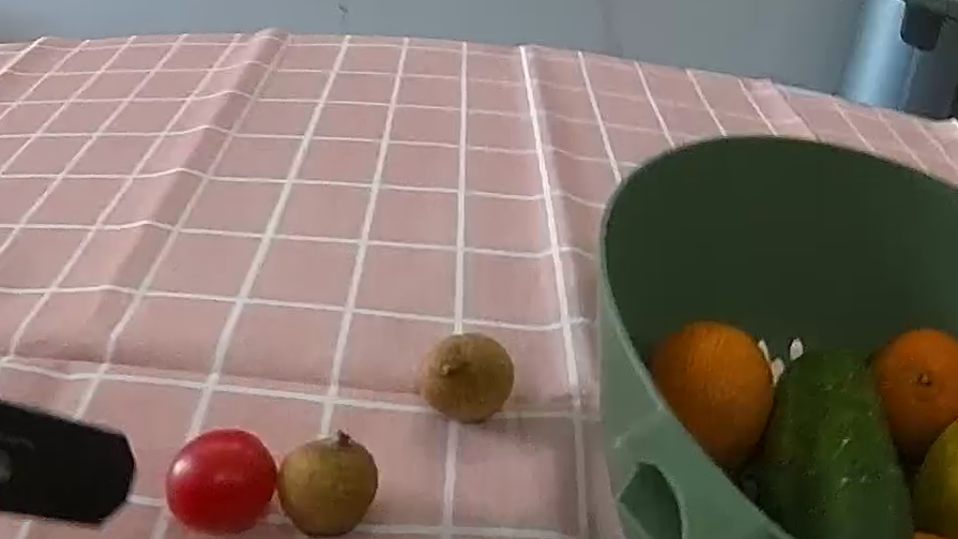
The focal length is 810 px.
Question: If the brown fruit at pixel (328, 482) were exchanged with the cucumber at pixel (833, 487), would the brown fruit at pixel (328, 482) have to travel leftward in the camera's view?
Answer: no

Question: Making a two-panel strip of the cucumber at pixel (833, 487) and the red cherry tomato at pixel (221, 482) arranged as they are in the photo, which panel goes on the left, the red cherry tomato at pixel (221, 482) or the cucumber at pixel (833, 487)?
Answer: the red cherry tomato

Question: Is there more horizontal room between the green bowl at pixel (815, 244) and the right edge of the photo than between it and the left edge?
Answer: no

Question: Suppose someone pokes the green bowl at pixel (815, 244) so it slides left in the picture; does it go away from the centre or toward the centre of the frame?
Answer: toward the centre

